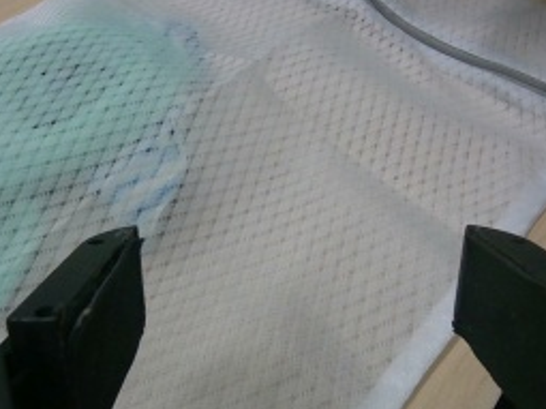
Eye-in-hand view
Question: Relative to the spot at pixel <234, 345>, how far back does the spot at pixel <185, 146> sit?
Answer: 4.2 cm.

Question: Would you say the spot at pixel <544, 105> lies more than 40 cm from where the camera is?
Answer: No.

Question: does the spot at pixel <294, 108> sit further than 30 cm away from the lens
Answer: No.

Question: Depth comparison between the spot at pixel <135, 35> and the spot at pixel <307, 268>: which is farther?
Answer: The spot at pixel <135, 35>.

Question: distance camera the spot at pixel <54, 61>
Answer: 21.4 cm.

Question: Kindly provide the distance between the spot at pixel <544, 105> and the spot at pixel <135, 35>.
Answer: 21.8 cm.

